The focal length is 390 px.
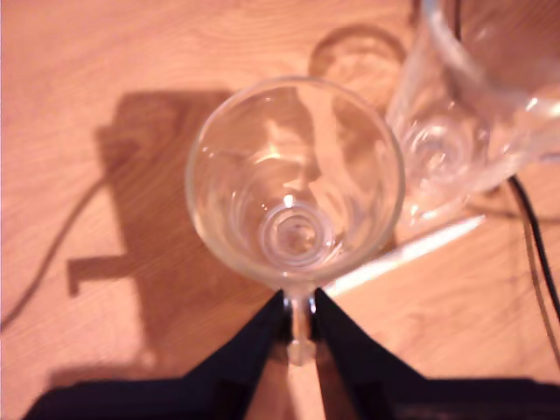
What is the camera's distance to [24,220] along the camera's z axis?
218mm

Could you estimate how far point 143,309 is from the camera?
0.22 m

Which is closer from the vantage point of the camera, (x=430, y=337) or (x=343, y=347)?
(x=343, y=347)

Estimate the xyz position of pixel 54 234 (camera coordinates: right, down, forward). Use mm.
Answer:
(-130, 9, 219)

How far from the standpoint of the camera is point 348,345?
0.09m

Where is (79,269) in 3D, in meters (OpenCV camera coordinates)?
(-0.116, 0.028, 0.219)

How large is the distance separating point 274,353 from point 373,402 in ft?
0.13

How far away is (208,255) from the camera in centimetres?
22.9

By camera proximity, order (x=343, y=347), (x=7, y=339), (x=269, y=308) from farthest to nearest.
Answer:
(x=7, y=339), (x=269, y=308), (x=343, y=347)

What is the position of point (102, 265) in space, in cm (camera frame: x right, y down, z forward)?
(-10.4, 2.6, 22.1)

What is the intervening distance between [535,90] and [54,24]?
30.5 centimetres

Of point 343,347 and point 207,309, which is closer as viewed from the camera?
point 343,347

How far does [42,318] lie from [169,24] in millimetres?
183

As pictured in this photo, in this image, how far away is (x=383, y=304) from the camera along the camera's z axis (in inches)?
9.45

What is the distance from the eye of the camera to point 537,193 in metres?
0.26

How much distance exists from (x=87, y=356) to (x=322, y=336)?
0.556ft

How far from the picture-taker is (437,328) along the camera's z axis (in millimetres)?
243

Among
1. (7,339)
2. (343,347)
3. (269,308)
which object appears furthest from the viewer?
(7,339)

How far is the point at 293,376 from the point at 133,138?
0.546 feet

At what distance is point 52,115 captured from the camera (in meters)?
0.23

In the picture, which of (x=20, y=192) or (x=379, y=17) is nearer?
(x=20, y=192)

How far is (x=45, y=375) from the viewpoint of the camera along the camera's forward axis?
0.21 m

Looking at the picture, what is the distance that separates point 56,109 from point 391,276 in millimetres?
219
